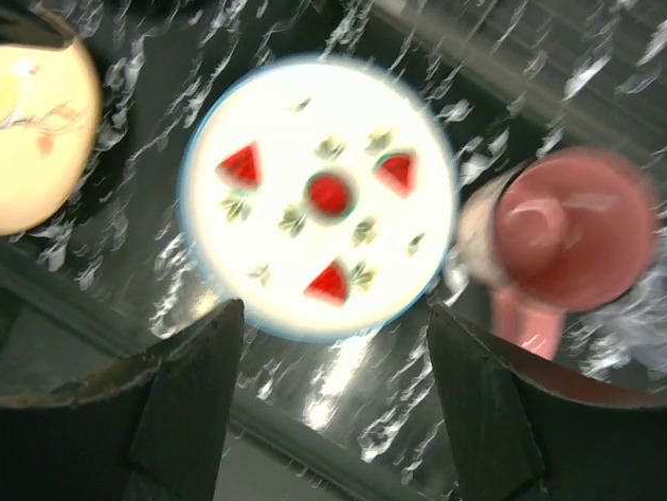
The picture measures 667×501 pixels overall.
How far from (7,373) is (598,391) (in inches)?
18.99

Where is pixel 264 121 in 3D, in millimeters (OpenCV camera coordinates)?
(-57, -107, 345)

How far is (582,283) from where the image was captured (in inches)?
9.22

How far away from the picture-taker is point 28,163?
0.371 m

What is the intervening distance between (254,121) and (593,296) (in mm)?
275

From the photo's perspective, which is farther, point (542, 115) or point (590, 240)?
point (542, 115)

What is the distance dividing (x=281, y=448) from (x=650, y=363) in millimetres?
313

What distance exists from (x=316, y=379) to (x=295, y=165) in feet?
0.600

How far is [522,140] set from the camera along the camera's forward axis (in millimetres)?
331

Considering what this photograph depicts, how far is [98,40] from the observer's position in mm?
370

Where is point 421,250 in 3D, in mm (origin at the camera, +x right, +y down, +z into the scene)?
(73, 0, 341)

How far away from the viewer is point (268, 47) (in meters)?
0.353

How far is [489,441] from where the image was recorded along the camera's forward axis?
88mm

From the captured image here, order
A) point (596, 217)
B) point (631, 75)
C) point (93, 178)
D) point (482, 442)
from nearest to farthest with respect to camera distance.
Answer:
point (482, 442)
point (596, 217)
point (631, 75)
point (93, 178)

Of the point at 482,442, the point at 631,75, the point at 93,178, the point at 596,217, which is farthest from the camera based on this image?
the point at 93,178

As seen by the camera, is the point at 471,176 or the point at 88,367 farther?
the point at 88,367

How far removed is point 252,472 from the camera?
36.3 cm

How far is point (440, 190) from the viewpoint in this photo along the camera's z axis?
0.339m

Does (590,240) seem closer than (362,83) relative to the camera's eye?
Yes

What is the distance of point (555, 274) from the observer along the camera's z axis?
0.817 ft

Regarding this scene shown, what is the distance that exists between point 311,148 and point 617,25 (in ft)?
0.844

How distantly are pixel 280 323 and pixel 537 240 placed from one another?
0.212m

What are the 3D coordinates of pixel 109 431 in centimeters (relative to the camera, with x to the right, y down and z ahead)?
(-3.5, 2.8, 6.4)
